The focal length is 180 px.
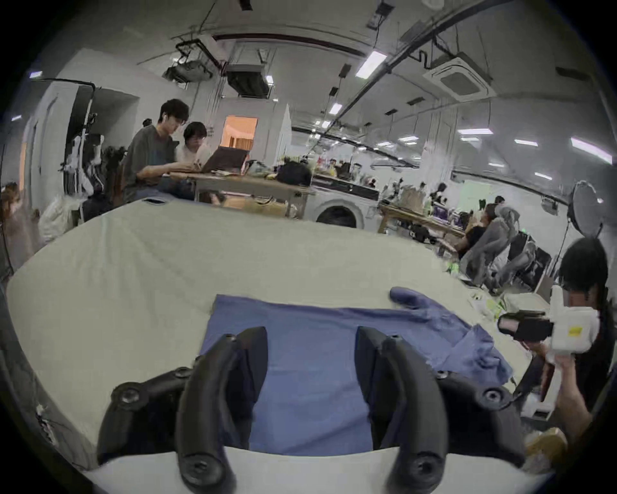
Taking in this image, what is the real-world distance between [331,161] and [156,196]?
1.517 meters

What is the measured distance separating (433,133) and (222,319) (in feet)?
25.087

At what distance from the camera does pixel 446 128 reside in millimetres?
4385

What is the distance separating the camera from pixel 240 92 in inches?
159.64

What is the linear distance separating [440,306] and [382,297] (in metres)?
0.198

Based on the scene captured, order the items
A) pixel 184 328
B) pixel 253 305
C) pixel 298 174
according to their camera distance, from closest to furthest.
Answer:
1. pixel 184 328
2. pixel 253 305
3. pixel 298 174

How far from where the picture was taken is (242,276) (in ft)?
1.397

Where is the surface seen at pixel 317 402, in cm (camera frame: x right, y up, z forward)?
(1.2, -21.0, 19.1)

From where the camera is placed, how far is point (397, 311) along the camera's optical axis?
1.326 feet

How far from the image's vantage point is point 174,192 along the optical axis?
111.8 centimetres

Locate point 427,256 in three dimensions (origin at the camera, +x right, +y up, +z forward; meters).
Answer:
(0.721, -0.056, 0.963)

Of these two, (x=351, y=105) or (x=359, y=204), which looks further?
(x=351, y=105)

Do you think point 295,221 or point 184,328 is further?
point 295,221

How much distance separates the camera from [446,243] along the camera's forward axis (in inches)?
48.83

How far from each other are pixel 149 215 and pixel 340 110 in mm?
7805

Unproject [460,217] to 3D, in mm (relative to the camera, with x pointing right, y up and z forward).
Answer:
(1988, 398, 1854)

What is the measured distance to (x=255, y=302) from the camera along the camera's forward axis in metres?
0.344

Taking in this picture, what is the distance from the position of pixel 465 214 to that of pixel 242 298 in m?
2.847

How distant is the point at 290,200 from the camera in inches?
53.49

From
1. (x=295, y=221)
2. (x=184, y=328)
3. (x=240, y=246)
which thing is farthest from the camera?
(x=295, y=221)

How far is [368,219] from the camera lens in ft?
4.814

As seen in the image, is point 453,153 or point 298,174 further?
point 453,153

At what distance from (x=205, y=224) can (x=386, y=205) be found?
135.0 cm
